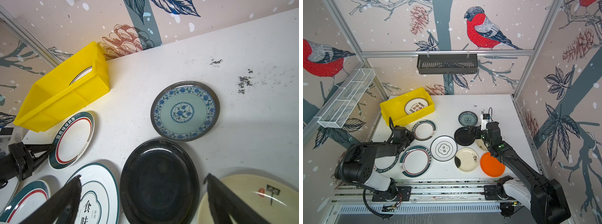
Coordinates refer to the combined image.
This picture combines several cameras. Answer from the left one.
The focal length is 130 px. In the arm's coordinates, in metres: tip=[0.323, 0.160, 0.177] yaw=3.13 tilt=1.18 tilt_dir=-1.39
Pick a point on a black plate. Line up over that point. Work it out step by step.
Black plate: pixel (159, 180)
Where the gripper would land: (184, 201)
Gap right in the picture ≈ -0.041 m
Gap up in the picture ≈ 0.033 m
Picture right, in the arm's axes = (cos(yaw), sin(yaw)) = (cos(3.13), sin(3.13)) = (-1.000, 0.012)
Picture up, in the arm's axes = (-sin(yaw), cos(yaw)) = (-0.012, -1.000)
Move = gap right × picture right + gap up × picture up = -0.041 × (-1.000, 0.012) + 0.033 × (-0.012, -1.000) = (0.041, -0.033) m
Target = tip + move = (0.323, 0.160) + (0.041, -0.033) = (0.364, 0.127) m
Length of the move = √(0.041² + (-0.033)²) = 0.053 m
Already lined up (within 0.02 m)? 0.053 ≥ 0.02, so no
